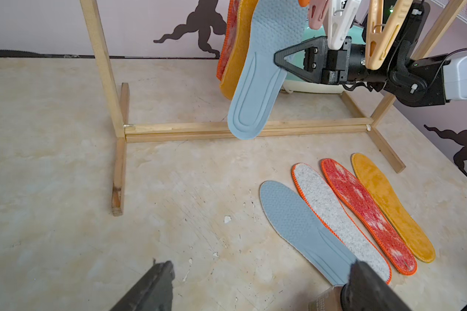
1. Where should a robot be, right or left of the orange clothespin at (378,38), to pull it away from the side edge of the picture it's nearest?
left
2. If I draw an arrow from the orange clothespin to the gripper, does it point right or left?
left
